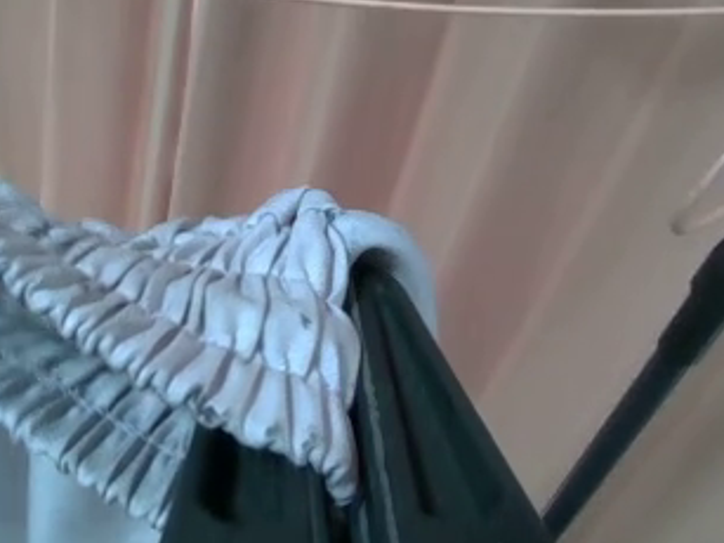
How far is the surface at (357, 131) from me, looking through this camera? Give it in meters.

0.911

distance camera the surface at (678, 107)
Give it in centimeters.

75.8

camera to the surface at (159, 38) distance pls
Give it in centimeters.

95.1

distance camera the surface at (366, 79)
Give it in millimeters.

872

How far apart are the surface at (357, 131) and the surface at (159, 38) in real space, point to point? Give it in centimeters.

28.2

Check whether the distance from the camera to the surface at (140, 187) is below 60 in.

yes

